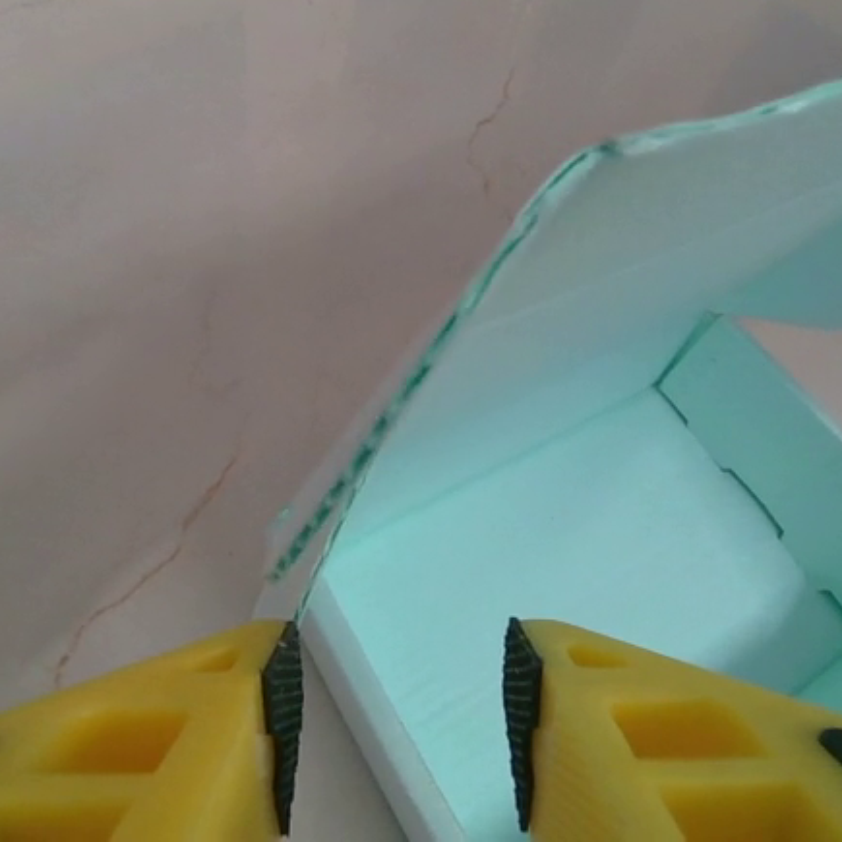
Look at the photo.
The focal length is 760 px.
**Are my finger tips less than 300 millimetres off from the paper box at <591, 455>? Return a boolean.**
true

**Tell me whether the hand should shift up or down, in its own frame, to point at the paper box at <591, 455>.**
down

